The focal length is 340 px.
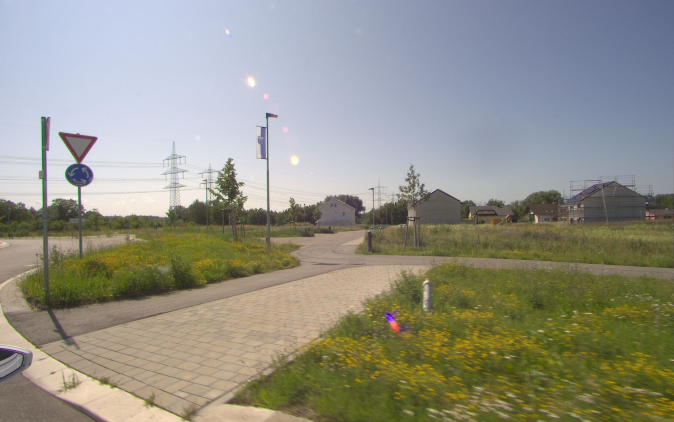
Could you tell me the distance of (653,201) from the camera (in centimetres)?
6843

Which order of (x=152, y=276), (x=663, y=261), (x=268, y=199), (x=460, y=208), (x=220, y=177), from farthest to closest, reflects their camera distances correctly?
1. (x=460, y=208)
2. (x=220, y=177)
3. (x=268, y=199)
4. (x=663, y=261)
5. (x=152, y=276)

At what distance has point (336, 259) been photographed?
1562 centimetres

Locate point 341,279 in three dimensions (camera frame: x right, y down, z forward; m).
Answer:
(0.09, 1.56, 9.08)

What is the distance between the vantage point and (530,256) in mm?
14182

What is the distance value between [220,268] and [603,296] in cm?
891

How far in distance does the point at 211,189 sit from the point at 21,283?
12.0 m

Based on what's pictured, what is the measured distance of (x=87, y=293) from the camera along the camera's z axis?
20.6 feet

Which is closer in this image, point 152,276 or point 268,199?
point 152,276

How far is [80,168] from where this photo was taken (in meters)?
9.31

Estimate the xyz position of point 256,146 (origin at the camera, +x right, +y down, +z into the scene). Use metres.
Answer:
(-3.79, -3.23, 16.25)

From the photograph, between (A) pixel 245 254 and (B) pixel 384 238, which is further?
(B) pixel 384 238

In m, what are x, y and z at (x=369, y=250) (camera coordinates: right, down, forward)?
(1.62, 1.64, 17.71)

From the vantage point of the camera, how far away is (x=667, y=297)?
622 cm

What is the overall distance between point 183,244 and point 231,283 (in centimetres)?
805

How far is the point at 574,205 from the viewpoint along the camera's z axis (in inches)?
2848

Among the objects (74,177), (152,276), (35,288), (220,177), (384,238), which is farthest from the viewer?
(384,238)

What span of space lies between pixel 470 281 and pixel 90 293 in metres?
8.19

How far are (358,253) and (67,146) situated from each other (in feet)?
42.2

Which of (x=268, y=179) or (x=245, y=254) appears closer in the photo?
(x=245, y=254)

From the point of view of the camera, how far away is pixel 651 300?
5939 millimetres

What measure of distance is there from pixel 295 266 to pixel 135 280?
6241 millimetres

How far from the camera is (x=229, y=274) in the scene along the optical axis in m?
9.64
